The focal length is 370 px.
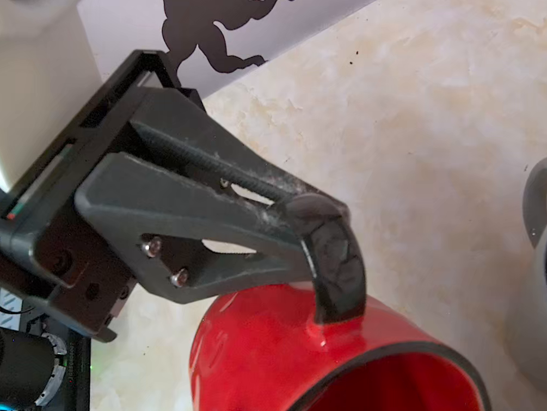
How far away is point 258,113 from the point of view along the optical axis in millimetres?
422

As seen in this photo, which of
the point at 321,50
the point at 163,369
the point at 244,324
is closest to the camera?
the point at 244,324

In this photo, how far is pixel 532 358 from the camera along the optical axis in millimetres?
180

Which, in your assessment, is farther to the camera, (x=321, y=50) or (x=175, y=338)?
(x=321, y=50)

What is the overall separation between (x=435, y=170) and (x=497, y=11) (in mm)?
177

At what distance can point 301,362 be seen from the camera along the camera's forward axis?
91 millimetres

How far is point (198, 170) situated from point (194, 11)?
1.328 ft

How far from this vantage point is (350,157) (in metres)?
0.345

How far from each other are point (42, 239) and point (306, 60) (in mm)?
375

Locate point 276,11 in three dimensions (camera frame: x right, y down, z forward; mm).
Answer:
(6, -233, 492)

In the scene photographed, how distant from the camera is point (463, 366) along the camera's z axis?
0.098 m

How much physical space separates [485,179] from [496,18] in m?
0.169

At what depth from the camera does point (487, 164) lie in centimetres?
28.8

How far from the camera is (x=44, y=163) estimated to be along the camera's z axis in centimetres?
12.6

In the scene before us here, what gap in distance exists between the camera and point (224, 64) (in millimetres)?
527

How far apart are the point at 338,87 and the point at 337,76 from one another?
0.052 feet

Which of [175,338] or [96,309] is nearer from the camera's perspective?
[96,309]

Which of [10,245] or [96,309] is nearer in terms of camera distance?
[10,245]

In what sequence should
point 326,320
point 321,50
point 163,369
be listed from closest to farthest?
point 326,320 < point 163,369 < point 321,50

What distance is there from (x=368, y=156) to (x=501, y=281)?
149 mm

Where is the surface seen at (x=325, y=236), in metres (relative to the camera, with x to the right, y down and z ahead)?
(0.013, 0.008, 0.093)

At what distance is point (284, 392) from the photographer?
0.284 feet

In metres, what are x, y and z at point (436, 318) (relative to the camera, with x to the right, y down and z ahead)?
(0.117, 0.076, 0.251)
